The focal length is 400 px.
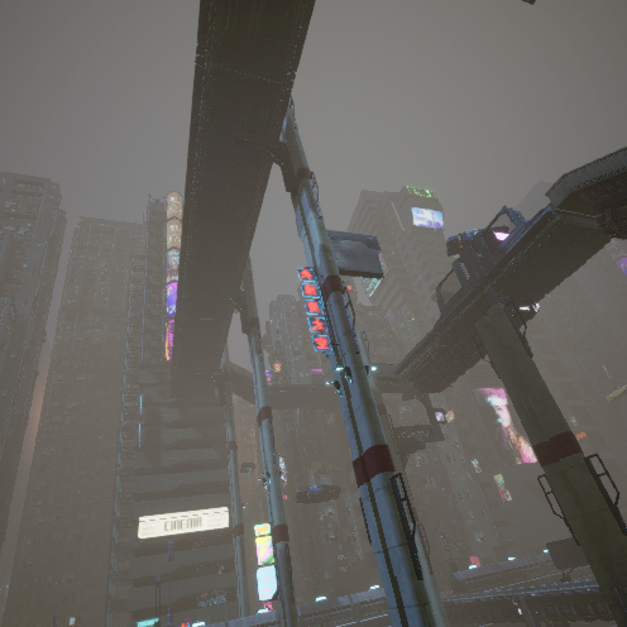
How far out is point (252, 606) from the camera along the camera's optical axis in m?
73.7

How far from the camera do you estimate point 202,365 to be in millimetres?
50053

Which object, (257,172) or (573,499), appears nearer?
(573,499)

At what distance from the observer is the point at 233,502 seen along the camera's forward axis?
41811 mm

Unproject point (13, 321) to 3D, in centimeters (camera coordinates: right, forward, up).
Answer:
(-4265, 5714, -140)

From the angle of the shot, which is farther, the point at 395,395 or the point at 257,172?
the point at 395,395

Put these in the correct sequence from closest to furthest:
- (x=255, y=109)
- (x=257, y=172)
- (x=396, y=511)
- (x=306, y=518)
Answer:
1. (x=396, y=511)
2. (x=255, y=109)
3. (x=257, y=172)
4. (x=306, y=518)

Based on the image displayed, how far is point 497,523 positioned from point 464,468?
980 cm

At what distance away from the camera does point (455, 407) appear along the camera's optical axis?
73.9m

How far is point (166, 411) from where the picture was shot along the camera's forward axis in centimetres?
5386

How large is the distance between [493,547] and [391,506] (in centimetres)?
6190

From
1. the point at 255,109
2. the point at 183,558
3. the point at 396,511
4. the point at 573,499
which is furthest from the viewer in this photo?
the point at 183,558

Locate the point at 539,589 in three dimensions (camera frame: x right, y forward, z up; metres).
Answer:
(16.84, 28.59, -20.68)

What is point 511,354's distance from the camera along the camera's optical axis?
891 inches

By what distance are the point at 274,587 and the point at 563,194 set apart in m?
29.2

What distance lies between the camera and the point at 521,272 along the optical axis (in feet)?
83.5

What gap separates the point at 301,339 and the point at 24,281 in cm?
4371

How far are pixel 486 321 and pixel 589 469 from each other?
9.59 metres

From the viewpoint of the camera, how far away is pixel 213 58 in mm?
24294

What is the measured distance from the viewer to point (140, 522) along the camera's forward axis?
44.1 meters

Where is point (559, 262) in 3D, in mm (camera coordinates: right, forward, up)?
(15060, 25327, 3007)

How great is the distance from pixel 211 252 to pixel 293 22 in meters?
17.7

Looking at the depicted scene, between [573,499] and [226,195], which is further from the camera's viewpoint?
[226,195]
